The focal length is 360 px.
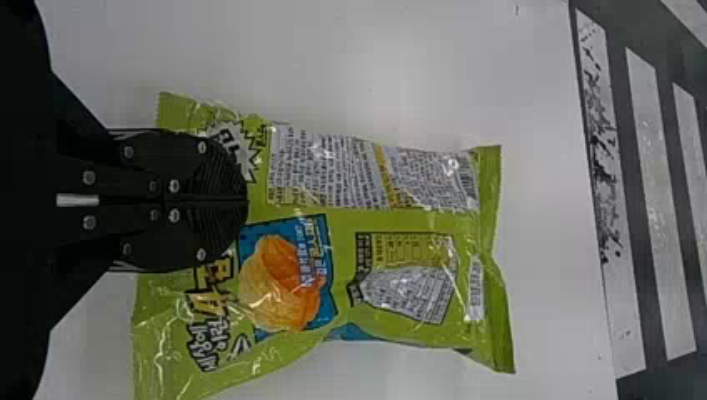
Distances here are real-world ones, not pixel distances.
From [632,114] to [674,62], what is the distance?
1346 mm

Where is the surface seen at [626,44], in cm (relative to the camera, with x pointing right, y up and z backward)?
(204.5, 118.5, -275.0)

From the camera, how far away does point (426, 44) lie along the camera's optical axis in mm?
363

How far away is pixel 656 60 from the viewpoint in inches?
120.96

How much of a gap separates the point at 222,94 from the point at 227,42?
3.9cm

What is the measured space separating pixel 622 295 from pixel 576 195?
7.095 ft

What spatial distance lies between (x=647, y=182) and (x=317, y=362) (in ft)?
10.381

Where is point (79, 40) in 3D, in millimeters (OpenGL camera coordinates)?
(-158, 89, -203)

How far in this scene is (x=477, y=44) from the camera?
410 mm

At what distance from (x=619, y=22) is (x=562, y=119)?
120.71 inches

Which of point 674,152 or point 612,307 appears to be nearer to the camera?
point 612,307

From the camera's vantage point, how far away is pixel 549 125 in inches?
18.42

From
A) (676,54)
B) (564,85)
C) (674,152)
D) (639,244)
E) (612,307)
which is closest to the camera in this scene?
(564,85)

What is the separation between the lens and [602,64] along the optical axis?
96.33 inches

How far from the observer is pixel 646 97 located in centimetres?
281.2

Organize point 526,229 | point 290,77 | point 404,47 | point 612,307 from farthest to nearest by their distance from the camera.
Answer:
1. point 612,307
2. point 526,229
3. point 404,47
4. point 290,77

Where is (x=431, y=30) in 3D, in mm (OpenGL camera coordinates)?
(74, 172, -370)

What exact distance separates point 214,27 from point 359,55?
12.0 cm

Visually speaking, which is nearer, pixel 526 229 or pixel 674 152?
pixel 526 229

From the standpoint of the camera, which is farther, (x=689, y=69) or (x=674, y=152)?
(x=689, y=69)

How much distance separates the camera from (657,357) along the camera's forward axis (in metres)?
2.258

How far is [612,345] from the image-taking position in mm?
1972

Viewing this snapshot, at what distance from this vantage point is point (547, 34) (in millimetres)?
505
